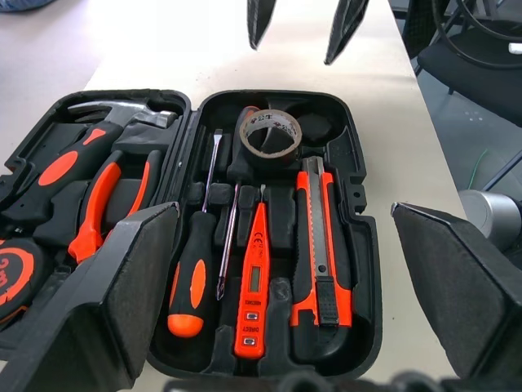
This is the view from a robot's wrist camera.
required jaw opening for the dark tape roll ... 5.0 cm
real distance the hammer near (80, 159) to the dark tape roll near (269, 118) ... 16.2 cm
